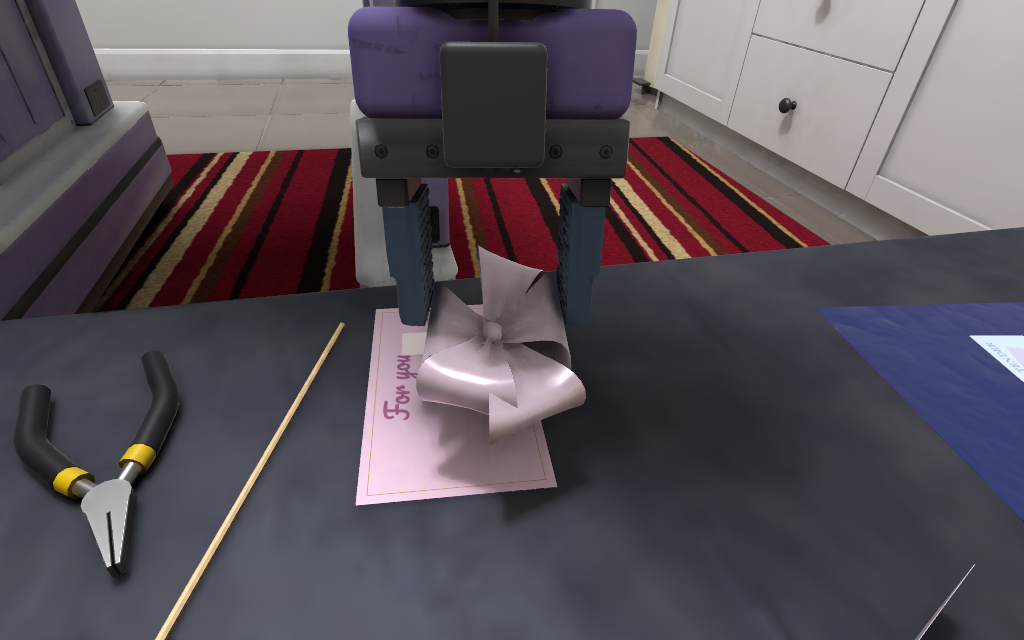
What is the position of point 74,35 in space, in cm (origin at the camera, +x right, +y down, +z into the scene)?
(-69.4, -45.1, 85.8)

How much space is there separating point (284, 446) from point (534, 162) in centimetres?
15.1

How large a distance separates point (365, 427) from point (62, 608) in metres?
0.108

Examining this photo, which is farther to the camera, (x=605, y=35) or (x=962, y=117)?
(x=962, y=117)

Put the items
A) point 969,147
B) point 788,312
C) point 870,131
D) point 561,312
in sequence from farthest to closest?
point 870,131 → point 969,147 → point 788,312 → point 561,312

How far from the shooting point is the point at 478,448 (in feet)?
0.733

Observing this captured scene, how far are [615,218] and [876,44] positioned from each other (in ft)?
1.946

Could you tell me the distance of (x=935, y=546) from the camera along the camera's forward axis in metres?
0.197

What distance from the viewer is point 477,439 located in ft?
0.746

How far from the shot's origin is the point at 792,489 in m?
0.215

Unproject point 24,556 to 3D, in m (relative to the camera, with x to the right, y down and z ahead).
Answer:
(-0.162, 0.078, 0.179)

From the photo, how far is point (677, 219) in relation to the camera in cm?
116.4

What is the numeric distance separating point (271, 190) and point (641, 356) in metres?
1.136

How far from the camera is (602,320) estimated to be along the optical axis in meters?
0.303

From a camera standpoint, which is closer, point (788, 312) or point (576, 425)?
point (576, 425)

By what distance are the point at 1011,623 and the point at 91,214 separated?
99.7cm

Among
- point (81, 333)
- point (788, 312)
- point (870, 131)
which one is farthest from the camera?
point (870, 131)

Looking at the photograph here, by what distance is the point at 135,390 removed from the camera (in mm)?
243

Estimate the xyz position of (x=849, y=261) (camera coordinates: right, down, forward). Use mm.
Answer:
(233, -40, 373)

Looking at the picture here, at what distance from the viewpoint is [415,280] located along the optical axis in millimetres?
216

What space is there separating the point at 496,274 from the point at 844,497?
173 millimetres

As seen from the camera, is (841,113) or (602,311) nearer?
(602,311)

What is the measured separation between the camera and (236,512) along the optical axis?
193 mm
